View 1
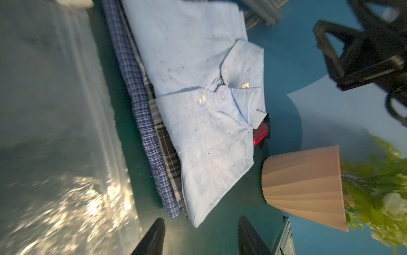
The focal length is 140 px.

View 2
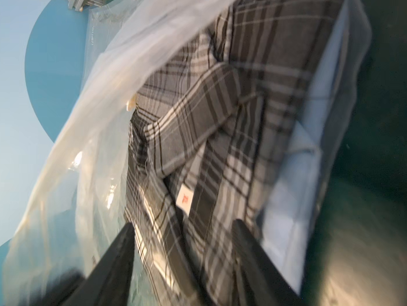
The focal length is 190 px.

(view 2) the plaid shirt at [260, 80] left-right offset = right 5 centimeters
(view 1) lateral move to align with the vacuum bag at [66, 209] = left 13 centimeters
